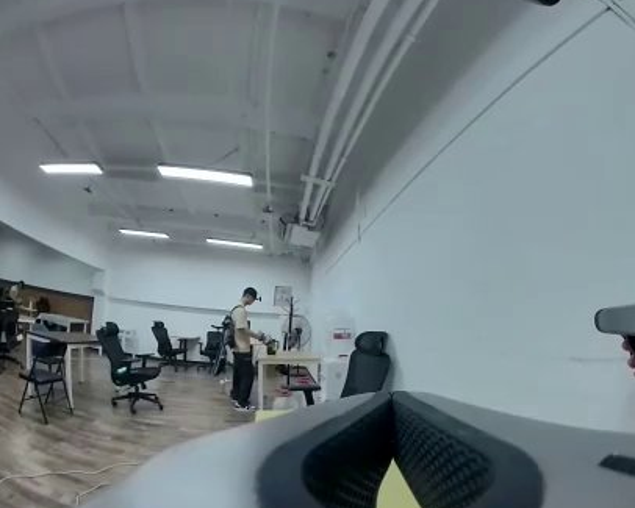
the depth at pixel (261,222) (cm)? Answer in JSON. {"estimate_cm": 559.5}
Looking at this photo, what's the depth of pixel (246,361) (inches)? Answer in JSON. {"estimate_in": 123.7}
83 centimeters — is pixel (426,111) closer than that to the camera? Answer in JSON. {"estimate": false}
